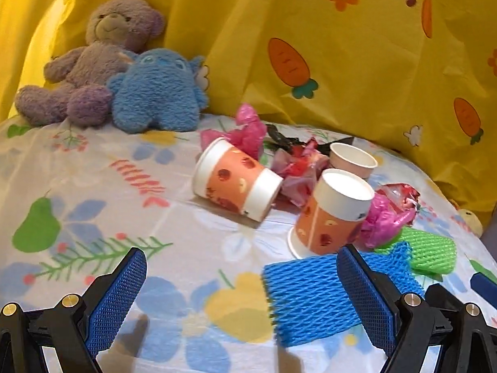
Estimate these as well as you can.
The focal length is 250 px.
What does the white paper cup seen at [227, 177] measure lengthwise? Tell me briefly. About 86 millimetres.
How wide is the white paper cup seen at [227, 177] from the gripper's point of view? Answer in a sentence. It's about 59 millimetres across.
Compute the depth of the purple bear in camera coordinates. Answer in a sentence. It's 428 millimetres away.
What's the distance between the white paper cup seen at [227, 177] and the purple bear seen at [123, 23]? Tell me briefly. Estimated: 471 millimetres.
